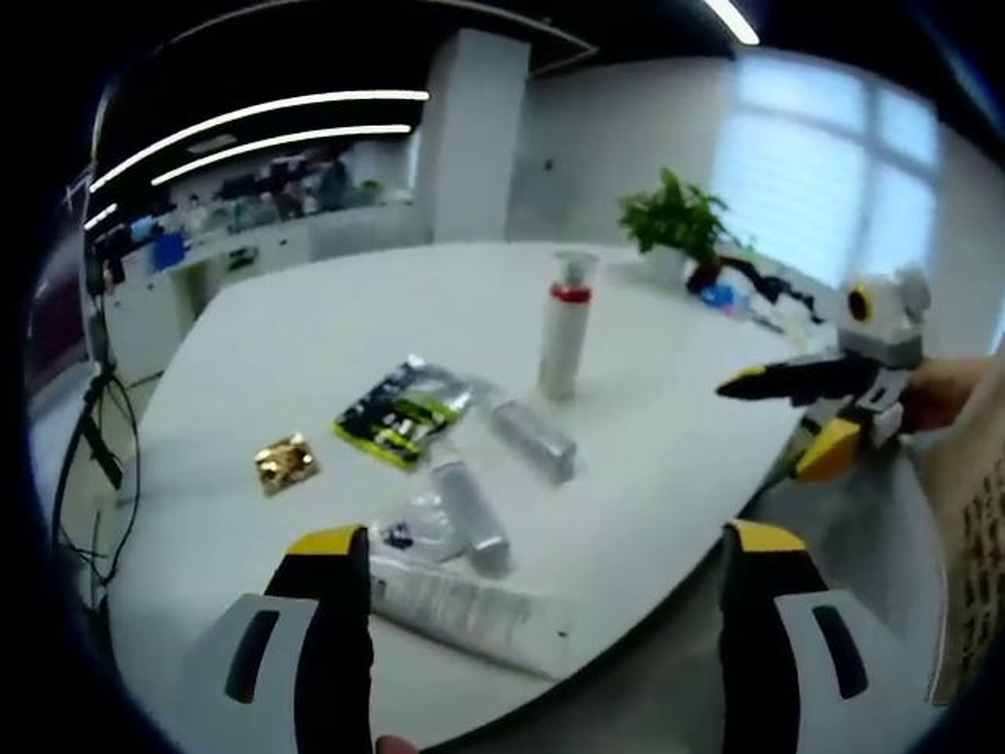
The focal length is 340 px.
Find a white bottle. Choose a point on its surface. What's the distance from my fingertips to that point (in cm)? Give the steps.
Where the fingertips would meet: at (528, 516), depth ≈ 12.4 cm
White bottle: at (567, 310), depth ≈ 33.5 cm
Forward = object depth - fingertip depth = 33.5 - 12.4 = 21.1 cm
Right of the fingertips ≈ 3.6 cm
Down from the fingertips ≈ -12.9 cm
Total distance = sqrt(forward^2 + right^2 + down^2) = sqrt(21.1^2 + 3.6^2 + (-12.9)^2) = 25.0 cm
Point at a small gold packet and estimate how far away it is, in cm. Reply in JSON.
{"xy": [288, 462], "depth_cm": 25.1}
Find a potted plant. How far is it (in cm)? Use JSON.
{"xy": [676, 215], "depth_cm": 87.3}
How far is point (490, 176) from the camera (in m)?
2.450
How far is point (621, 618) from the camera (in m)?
0.185
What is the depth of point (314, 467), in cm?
25.7
